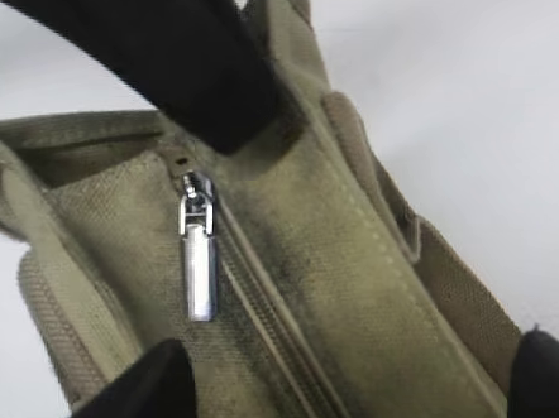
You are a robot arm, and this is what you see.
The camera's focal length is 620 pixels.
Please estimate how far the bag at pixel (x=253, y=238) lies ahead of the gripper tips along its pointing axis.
48 mm
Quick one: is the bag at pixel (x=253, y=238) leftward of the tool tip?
Yes
